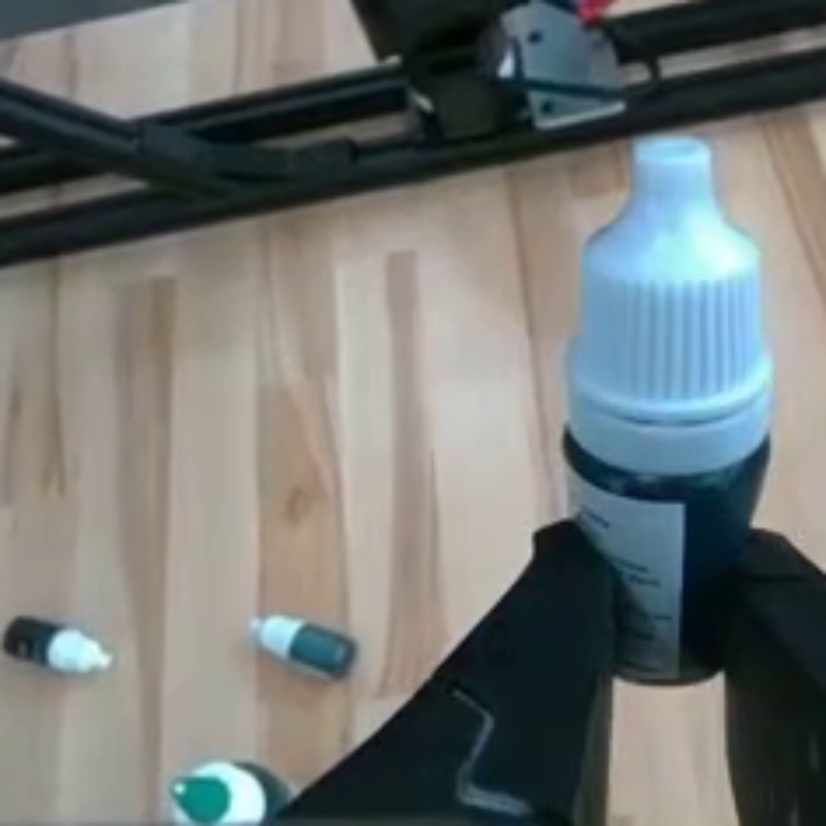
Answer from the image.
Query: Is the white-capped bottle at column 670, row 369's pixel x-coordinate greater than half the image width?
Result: yes
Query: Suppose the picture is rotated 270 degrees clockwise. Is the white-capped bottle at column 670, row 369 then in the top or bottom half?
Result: top
